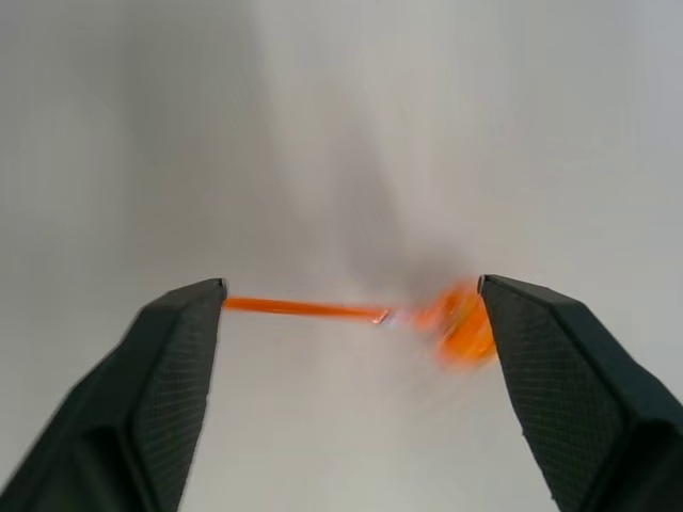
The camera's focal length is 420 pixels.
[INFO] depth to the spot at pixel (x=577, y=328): 6.9 centimetres
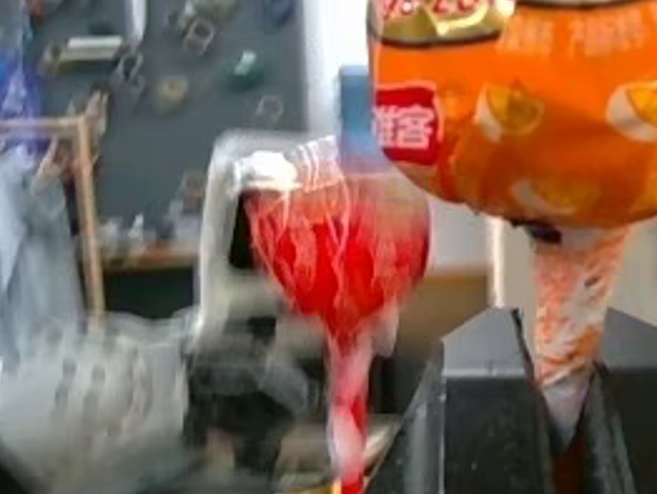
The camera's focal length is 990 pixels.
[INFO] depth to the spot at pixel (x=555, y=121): 6.9 centimetres
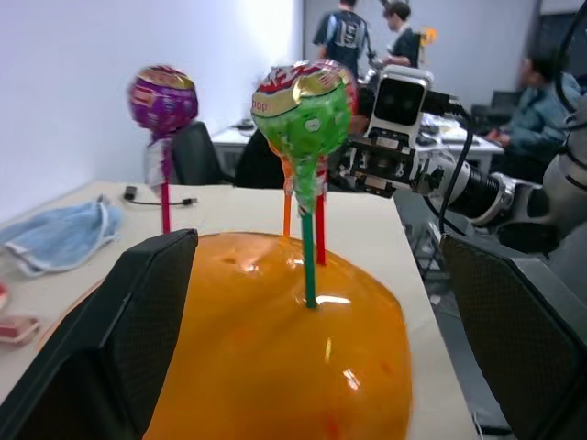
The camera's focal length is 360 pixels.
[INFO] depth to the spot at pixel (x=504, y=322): 7.2 centimetres
